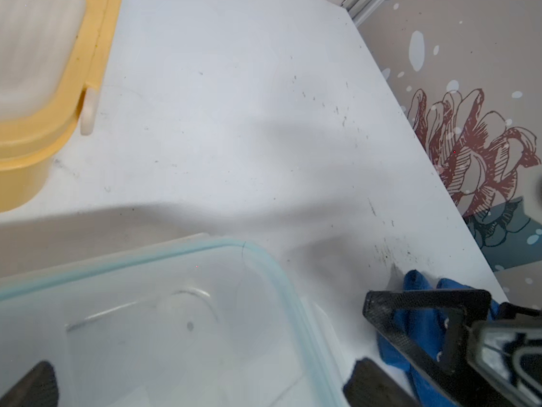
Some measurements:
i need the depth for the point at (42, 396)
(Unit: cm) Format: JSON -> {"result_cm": 7.7}
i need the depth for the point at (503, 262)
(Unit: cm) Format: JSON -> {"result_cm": 60.0}
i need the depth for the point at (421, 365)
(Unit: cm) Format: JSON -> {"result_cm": 20.8}
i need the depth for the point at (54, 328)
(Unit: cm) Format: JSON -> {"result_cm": 14.7}
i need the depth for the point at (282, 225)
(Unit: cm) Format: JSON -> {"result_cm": 29.0}
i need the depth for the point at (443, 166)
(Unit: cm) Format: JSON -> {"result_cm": 64.0}
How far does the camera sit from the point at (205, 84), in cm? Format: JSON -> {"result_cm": 29.9}
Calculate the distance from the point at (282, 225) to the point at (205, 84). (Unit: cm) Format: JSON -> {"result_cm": 14.3}
